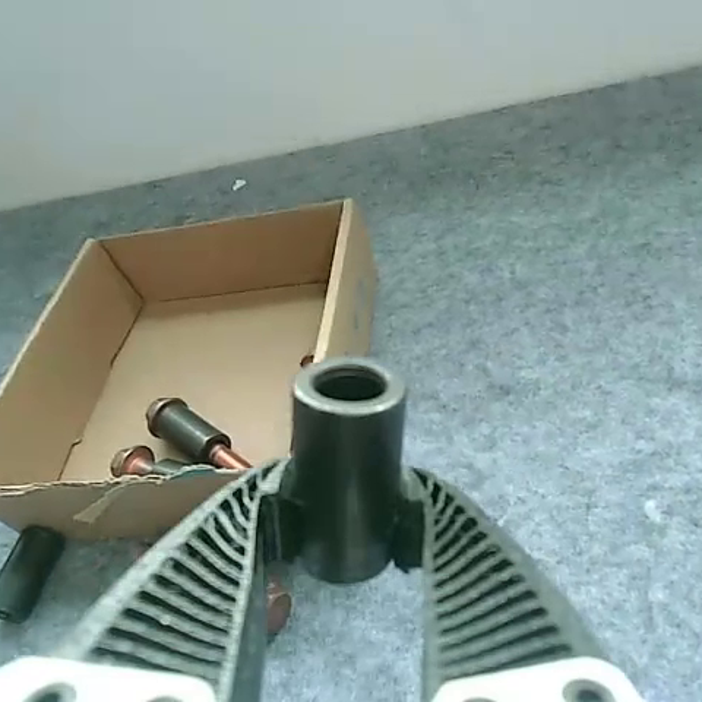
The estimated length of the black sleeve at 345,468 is 1.5 inches.
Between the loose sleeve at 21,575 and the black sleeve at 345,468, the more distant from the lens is the loose sleeve.
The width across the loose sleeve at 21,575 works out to 0.7 inches.
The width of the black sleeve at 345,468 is 0.7 inches.
